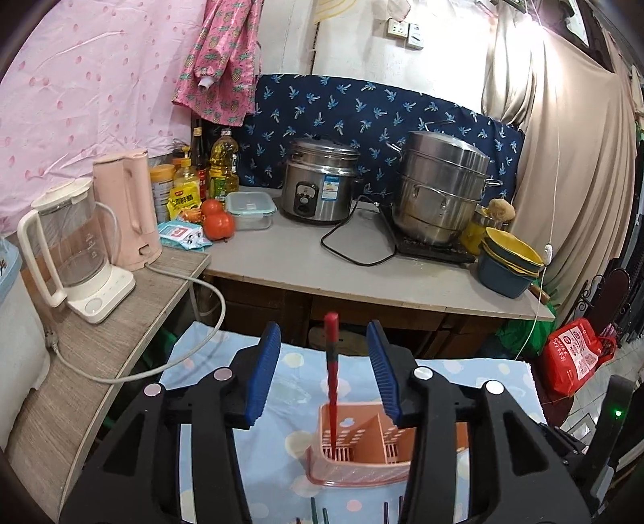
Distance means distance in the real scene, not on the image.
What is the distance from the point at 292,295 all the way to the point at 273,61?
988 mm

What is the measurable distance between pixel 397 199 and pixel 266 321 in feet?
1.838

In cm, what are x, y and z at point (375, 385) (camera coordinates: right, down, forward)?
(9.0, 20.7, 37.2)

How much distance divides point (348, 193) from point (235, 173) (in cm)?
40.8

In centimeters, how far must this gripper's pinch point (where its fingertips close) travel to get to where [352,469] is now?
15.2

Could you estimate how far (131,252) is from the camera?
15.85 inches

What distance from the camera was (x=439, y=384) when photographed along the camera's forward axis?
67 millimetres

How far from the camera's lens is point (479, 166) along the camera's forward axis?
0.558 meters

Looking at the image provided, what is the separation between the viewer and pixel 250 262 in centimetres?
57.4

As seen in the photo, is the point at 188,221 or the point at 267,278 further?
the point at 188,221

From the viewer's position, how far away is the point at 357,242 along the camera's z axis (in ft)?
2.446

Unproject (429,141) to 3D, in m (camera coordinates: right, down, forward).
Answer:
(0.294, -0.329, 0.577)

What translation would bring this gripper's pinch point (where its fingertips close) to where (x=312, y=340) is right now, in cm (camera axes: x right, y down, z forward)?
(-3.1, 23.3, 67.9)

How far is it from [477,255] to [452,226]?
9.07 inches

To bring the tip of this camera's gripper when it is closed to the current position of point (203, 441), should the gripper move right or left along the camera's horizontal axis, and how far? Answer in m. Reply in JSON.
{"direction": "left", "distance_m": 0.030}

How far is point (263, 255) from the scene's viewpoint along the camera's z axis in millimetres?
606

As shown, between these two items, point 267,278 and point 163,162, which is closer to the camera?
point 267,278

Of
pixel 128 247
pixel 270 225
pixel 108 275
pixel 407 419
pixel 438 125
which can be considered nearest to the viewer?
pixel 407 419

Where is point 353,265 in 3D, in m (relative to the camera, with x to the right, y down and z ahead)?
(0.081, 0.010, 0.630)

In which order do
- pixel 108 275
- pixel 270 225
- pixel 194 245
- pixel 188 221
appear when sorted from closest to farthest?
pixel 108 275
pixel 194 245
pixel 188 221
pixel 270 225

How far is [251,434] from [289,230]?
1.897 ft

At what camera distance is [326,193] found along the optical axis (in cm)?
73.3

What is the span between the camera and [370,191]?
1048mm

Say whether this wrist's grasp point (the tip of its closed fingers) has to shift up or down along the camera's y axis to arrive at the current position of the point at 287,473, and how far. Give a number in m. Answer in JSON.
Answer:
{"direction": "down", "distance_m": 0.236}

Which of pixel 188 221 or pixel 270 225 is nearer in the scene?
pixel 188 221

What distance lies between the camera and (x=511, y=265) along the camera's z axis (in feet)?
1.797

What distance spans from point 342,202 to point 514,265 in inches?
22.41
